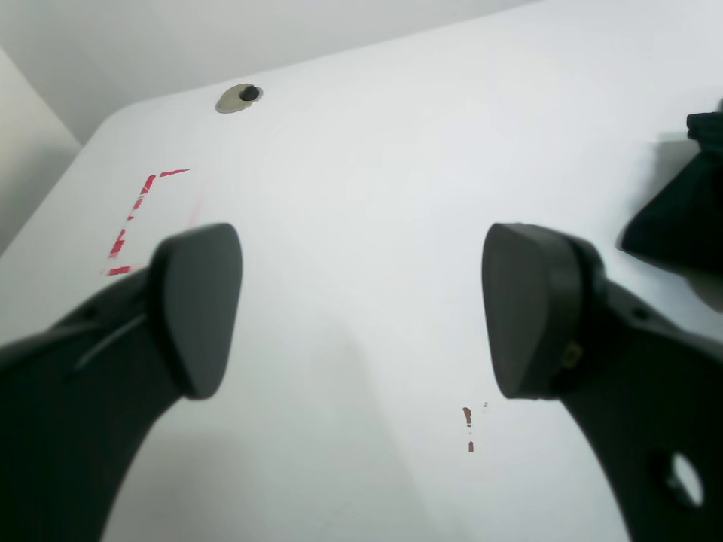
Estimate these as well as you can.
Question: Tell me the distance from the camera to the surface at (x=646, y=86).
A. 36.8 cm
B. 18.0 cm
C. 75.0 cm
D. 153.1 cm
Answer: A

Question: In this picture, how far from the camera is the surface at (x=700, y=34)?
A. 40.8 cm
B. 21.7 cm
Answer: A

Question: Give the 3D distance separating the surface at (x=646, y=86) and the surface at (x=385, y=36).
A. 9.7 cm
B. 18.9 cm
C. 36.7 cm
Answer: C

Question: Let me know whether the surface at (x=385, y=36) is farther from the camera than 110 cm.
A. Yes
B. No
Answer: B

Question: Which is at less depth: the surface at (x=462, y=279) or the surface at (x=690, y=62)?
A. the surface at (x=462, y=279)
B. the surface at (x=690, y=62)
Answer: A

Question: Give me the range from the camera to the surface at (x=102, y=320).
A. 7.1 cm
B. 3.9 cm
Answer: A

Question: how far away is the surface at (x=255, y=49) from the camera in this shot
A. 63.3 cm
B. 130.1 cm
C. 550.1 cm
D. 267.6 cm
Answer: A

Question: Report the point-to-point distance between the surface at (x=690, y=62) and the surface at (x=700, y=34).
A. 3.2 cm
B. 6.4 cm
Answer: B

